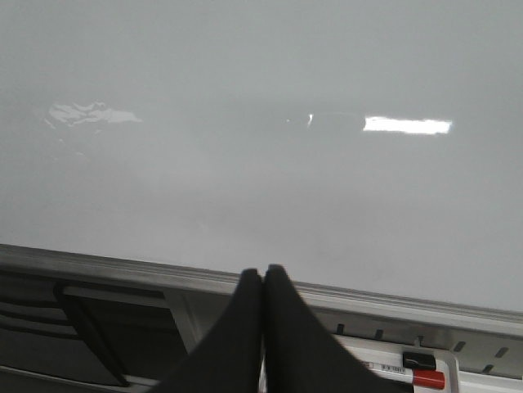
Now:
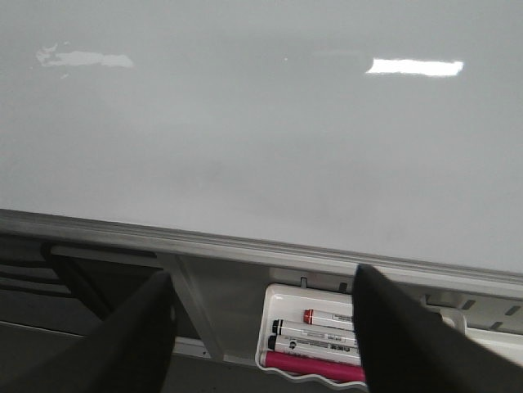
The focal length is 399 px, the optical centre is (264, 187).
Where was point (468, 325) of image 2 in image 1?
[461, 368]
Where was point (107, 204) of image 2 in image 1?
[125, 243]
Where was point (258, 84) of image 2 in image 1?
[264, 140]
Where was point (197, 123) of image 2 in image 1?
[210, 172]
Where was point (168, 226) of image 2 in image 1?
[180, 264]
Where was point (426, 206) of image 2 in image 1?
[411, 247]
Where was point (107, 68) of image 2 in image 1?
[135, 125]
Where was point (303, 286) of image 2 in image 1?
hidden
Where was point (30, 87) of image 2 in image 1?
[66, 140]
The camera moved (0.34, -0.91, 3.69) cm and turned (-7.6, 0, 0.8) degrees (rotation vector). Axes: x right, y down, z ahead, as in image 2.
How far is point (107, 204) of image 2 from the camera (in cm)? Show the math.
Match in image 1: (125, 243)
Lens distortion: small
Corrected for the turn = (125, 243) rotated by (7.6, 0, -0.8) degrees = (127, 192)
Parallax in x = 127 - 107 = 20 px
Pixels from centre = 127 - 264 = -137 px
Depth = (focal length * move right - pixels from centre * move ahead) / parallax = (399 * 0.34 - (-137) * 3.69) / 20 = (135.66 - (-505.53)) / 20 = 641.19 / 20 = 32.1 cm
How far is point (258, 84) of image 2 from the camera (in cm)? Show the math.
Match in image 1: (264, 140)
Lens distortion: small
Corrected for the turn = (264, 140) rotated by (7.6, 0, -0.8) degrees = (263, 85)
Parallax in x = 263 - 258 = 5 px, too small to triangulate
Depth by eye: about 26.2 cm
